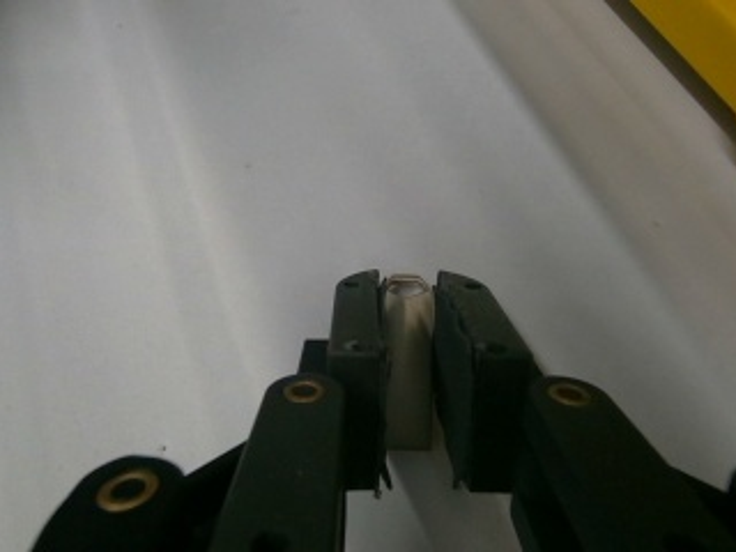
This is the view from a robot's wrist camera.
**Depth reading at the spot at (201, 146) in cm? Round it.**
14 centimeters.

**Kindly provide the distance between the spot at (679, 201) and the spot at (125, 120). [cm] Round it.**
15 centimeters.

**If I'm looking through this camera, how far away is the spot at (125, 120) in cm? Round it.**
15 centimeters.

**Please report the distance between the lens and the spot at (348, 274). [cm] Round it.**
12 centimeters.

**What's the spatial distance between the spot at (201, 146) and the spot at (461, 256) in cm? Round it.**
8 centimeters.

